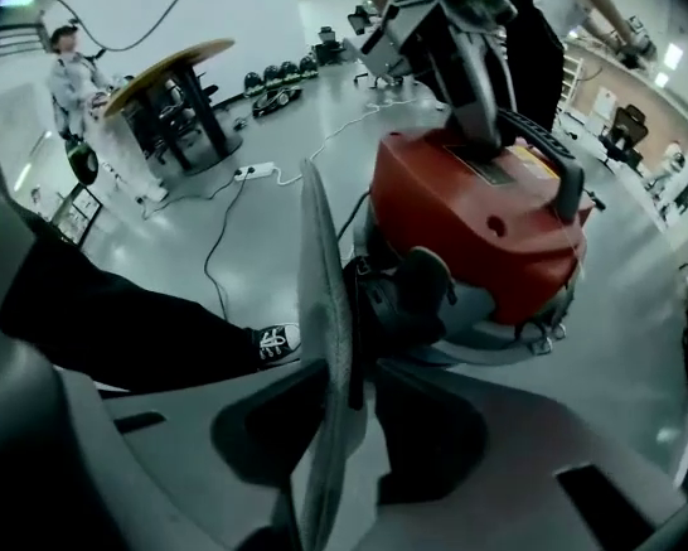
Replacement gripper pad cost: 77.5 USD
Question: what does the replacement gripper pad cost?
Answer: The replacement gripper pad costs 77.5 USD.

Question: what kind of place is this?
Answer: It's a large indoor room with a smooth grey floor, like a lab or workshop.

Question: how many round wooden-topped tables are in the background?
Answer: There is one round wooden-topped table.

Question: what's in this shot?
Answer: A wide-angle gripper view of a red machine with a black handle on a grey floor, with someone's leg in a black and white sneaker at the left, cables, and a person by a round table behind.

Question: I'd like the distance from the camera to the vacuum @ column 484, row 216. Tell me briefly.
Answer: 89 mm from the camera.

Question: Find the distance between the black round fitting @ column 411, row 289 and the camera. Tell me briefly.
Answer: Depth: 121 mm.

